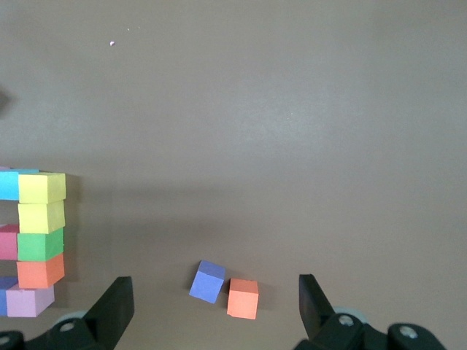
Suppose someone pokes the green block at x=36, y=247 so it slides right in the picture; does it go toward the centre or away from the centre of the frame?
Toward the centre
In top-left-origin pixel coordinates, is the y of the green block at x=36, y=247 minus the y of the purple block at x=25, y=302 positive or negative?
Negative
